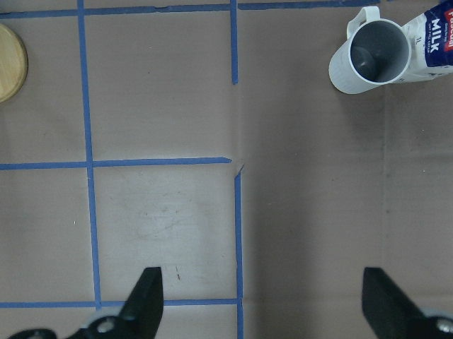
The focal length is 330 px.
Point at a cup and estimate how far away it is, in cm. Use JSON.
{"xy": [373, 58], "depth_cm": 50.3}
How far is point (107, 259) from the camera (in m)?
0.547
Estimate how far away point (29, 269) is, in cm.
55.0
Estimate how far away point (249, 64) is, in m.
0.519
